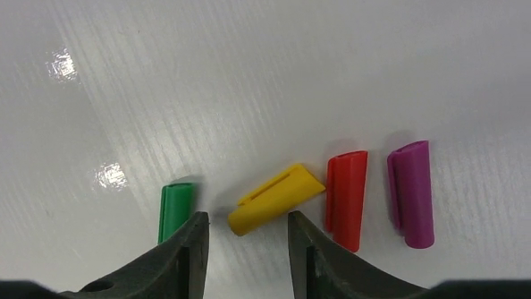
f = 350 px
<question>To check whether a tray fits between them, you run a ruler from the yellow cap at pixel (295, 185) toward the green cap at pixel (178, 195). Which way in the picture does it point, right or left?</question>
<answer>left</answer>
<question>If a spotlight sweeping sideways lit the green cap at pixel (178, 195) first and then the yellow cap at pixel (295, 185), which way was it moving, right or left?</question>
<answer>right</answer>
